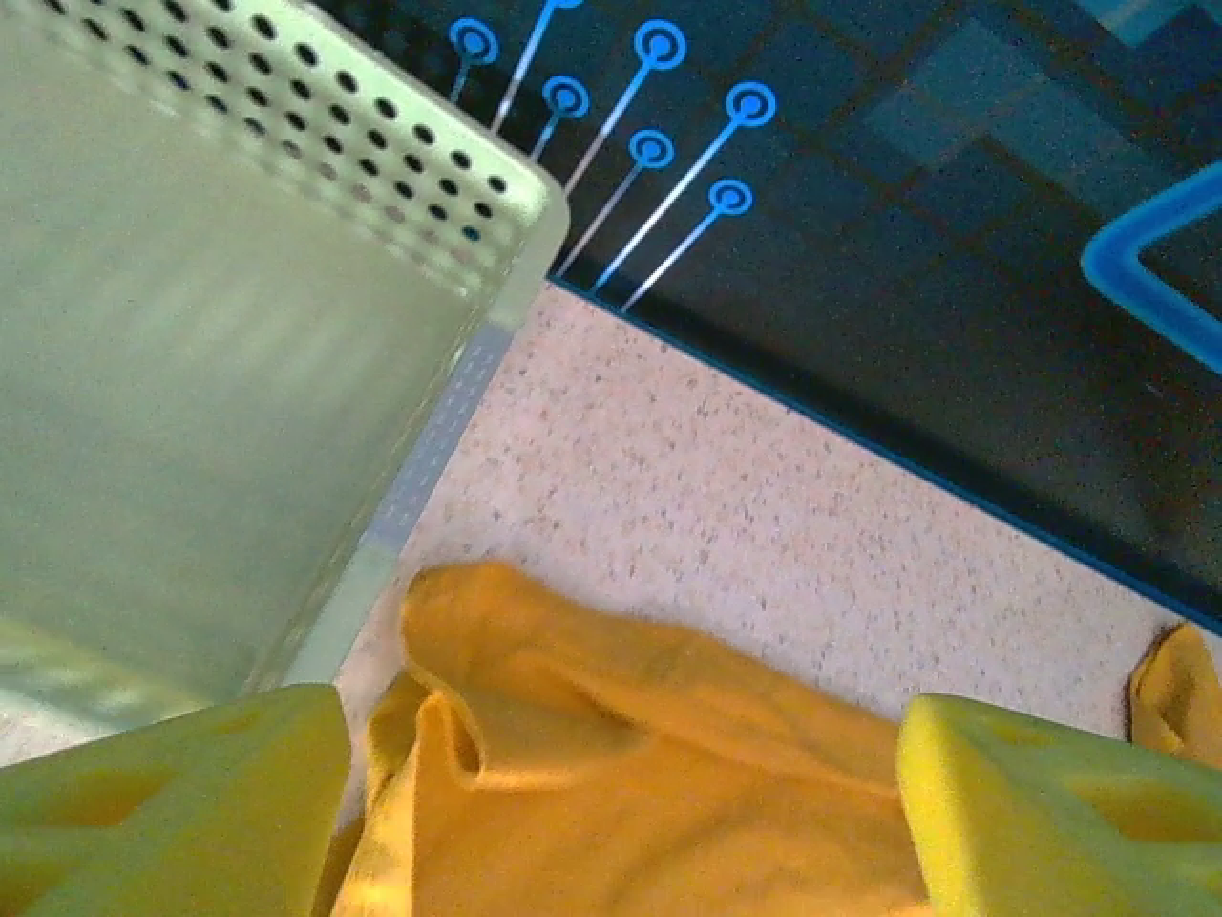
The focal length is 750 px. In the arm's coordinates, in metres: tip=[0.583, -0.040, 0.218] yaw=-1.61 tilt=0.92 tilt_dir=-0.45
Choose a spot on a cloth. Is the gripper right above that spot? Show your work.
Cloth: pixel (575, 759)
Spot straight below the gripper: (364, 721)
Offset right in the image ≈ 0.062 m
Offset up in the image ≈ -0.011 m
Image right, in the arm's axes = (cos(yaw), sin(yaw)) = (cos(-1.61), sin(-1.61)) = (-0.039, -0.999)
Image up, in the arm's axes = (-sin(yaw), cos(yaw)) = (0.999, -0.039)
Move = offset right × image right + offset up × image up = 0.062 × (-0.039, -0.999) + (-0.011) × (0.999, -0.039) = (-0.013, -0.062) m
Goal = tip + move = (0.583, -0.040) + (-0.013, -0.062) = (0.570, -0.102) m
Length of the move = √((-0.013)² + (-0.062)²) = 0.063 m
Lined up (within 0.02 m)? 0.063 ≥ 0.02, so no
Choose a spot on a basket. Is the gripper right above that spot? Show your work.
Basket: pixel (260, 247)
Spot straight below the gripper: (364, 721)
Offset right in the image ≈ -0.061 m
Offset up in the image ≈ 0.173 m
Image right, in the arm's axes = (cos(yaw), sin(yaw)) = (cos(-1.61), sin(-1.61)) = (-0.039, -0.999)
Image up, in the arm's axes = (-sin(yaw), cos(yaw)) = (0.999, -0.039)
Move = offset right × image right + offset up × image up = -0.061 × (-0.039, -0.999) + 0.173 × (0.999, -0.039) = (0.175, 0.054) m
Goal = tip + move = (0.583, -0.040) + (0.175, 0.054) = (0.758, 0.014) m
Length of the move = √(0.175² + 0.054²) = 0.183 m
Lined up (within 0.02 m)? 0.183 ≥ 0.02, so no
